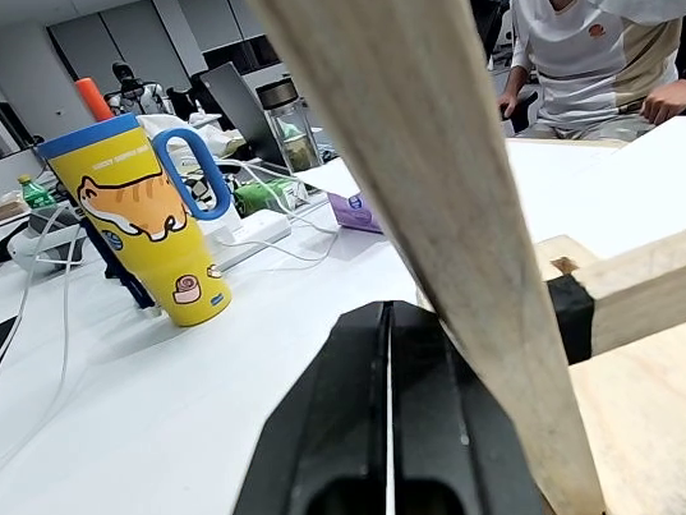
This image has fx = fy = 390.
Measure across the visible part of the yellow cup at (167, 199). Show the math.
Physical size ≈ 13.4 cm
Endpoints: (109, 244), (215, 163)
Apparent size = √((215 − 109)² + (244 − 163)²) = 133 px
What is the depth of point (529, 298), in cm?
8.2
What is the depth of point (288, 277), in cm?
46.5
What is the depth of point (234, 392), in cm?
31.5
